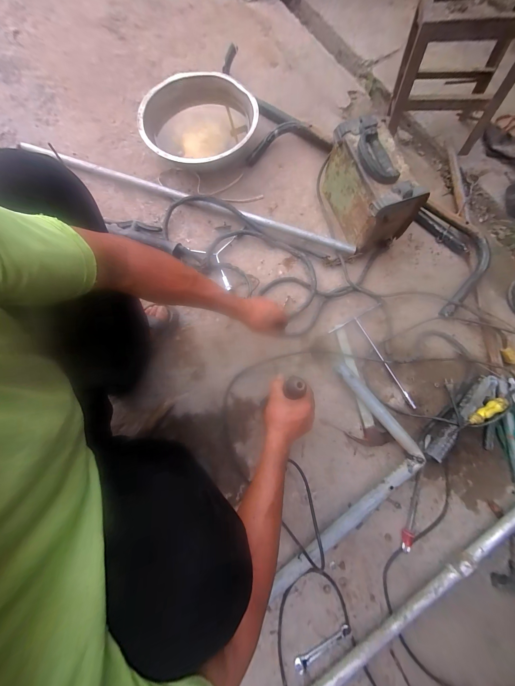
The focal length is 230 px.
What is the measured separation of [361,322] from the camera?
69.3 centimetres

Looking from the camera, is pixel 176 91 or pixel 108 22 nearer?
pixel 176 91

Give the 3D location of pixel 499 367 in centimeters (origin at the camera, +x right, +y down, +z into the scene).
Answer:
(64.0, 6.4, 61.8)

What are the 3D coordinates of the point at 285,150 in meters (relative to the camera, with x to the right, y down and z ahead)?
(0.101, -0.694, 0.843)

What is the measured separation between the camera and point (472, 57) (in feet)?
3.06

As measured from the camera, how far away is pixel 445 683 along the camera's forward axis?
1.716 feet

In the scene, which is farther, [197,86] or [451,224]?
[197,86]

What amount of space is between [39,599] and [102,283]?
332 mm

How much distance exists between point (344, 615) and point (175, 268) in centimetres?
84.1

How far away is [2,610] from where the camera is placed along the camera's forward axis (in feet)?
0.52

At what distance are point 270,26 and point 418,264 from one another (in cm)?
123.7

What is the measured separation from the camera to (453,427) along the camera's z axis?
58.9 cm

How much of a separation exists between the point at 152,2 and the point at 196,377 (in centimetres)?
171.9

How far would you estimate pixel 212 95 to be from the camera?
835 mm

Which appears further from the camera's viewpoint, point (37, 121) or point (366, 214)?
point (37, 121)

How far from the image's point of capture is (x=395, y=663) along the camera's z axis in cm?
52.2

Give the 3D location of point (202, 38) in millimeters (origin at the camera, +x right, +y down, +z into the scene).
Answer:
(-230, -1274, 978)

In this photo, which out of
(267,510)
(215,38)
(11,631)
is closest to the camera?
(11,631)

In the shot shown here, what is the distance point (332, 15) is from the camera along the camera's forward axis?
1.00 meters

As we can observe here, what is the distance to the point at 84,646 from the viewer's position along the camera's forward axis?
170mm

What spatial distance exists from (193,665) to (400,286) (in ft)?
2.80

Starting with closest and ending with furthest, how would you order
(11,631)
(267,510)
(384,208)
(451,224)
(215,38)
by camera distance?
(11,631), (267,510), (384,208), (451,224), (215,38)

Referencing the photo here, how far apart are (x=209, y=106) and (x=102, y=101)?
44.5 centimetres
